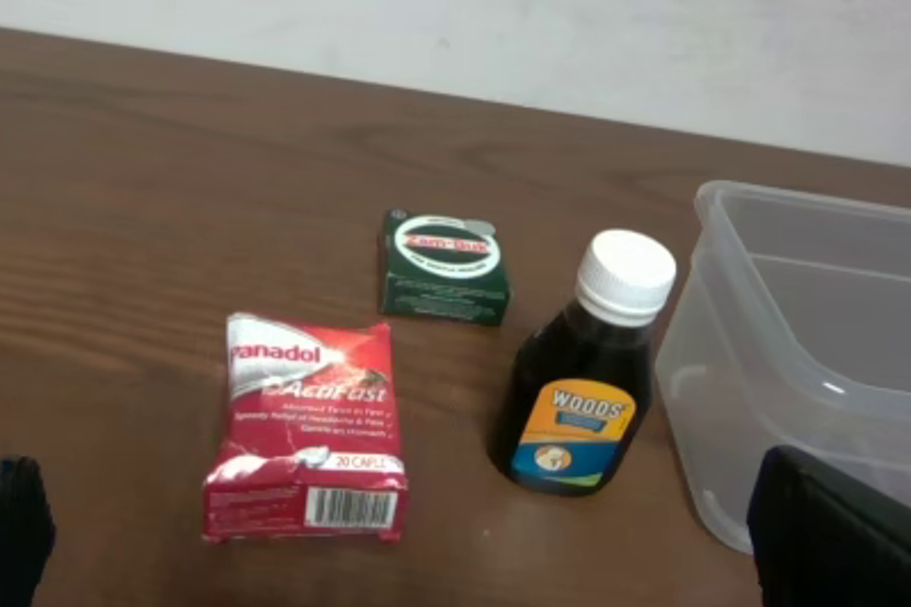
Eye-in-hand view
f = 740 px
- In this image, is the white cap less than 100 millimetres from the tips of the fingers?
- no
- From the jaws, how far left or right is the small green box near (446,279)?
- right 31 millimetres
- left or right to line up w/ the container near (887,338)?
- right
- Lateral shift needed to align the end effector with the bottle?
- right 70 millimetres
- how far in front of the tool tip is the bottle, along the approach
- ~141 millimetres
- Does the TCP fall short of the container after 110 millimetres along its heading?
- yes
